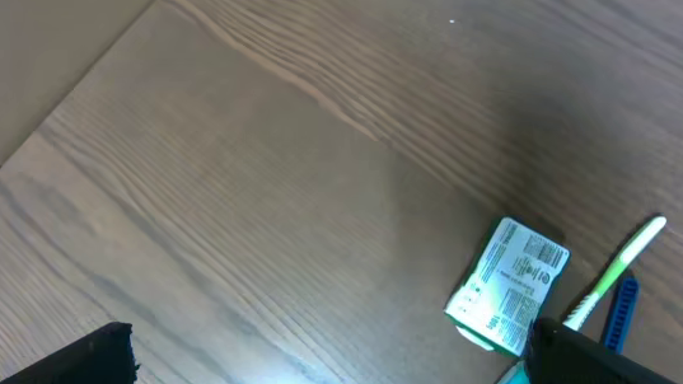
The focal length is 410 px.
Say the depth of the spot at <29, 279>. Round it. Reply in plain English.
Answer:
The photo places the spot at <29, 279> at a depth of 37 cm.
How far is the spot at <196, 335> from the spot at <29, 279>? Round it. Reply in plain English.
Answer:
The vector from the spot at <196, 335> to the spot at <29, 279> has a length of 18 cm.
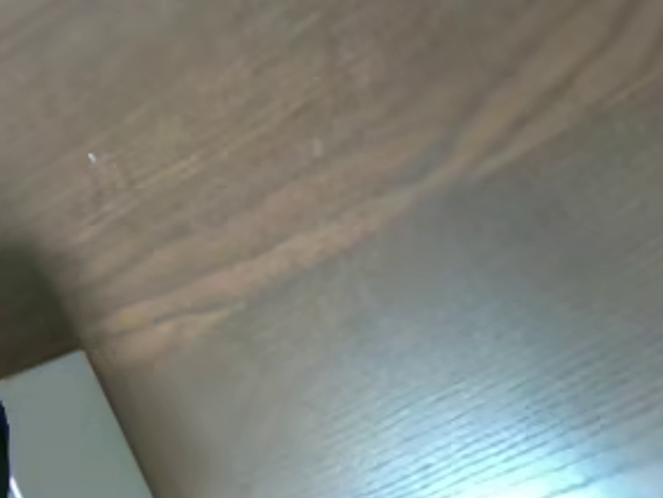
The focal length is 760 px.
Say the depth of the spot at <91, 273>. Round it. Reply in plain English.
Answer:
The photo places the spot at <91, 273> at a depth of 45 cm.
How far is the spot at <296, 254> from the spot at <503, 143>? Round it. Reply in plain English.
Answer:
The vector from the spot at <296, 254> to the spot at <503, 143> has a length of 13 cm.
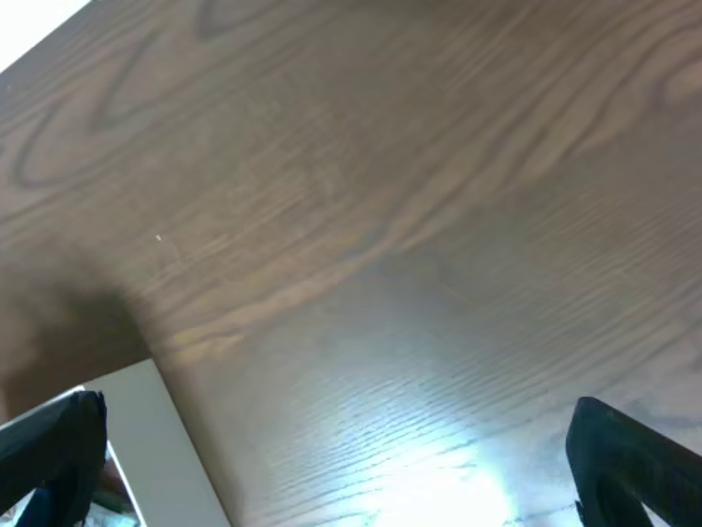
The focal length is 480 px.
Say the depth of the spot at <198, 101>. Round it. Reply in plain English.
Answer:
The photo places the spot at <198, 101> at a depth of 42 cm.
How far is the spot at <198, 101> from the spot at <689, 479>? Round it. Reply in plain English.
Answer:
The vector from the spot at <198, 101> to the spot at <689, 479> has a length of 43 cm.
